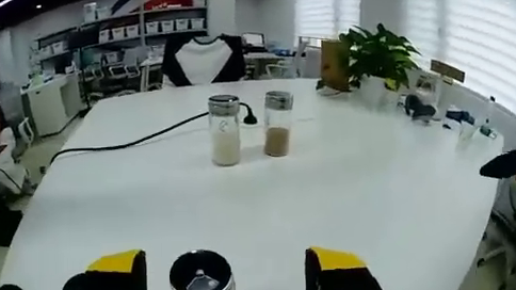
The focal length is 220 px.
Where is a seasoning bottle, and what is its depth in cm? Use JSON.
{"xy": [278, 101], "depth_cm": 39.5}
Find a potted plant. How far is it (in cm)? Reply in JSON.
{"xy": [381, 57], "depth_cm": 69.6}
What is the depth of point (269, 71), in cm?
246.5
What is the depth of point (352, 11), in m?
2.274
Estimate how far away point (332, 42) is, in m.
0.964
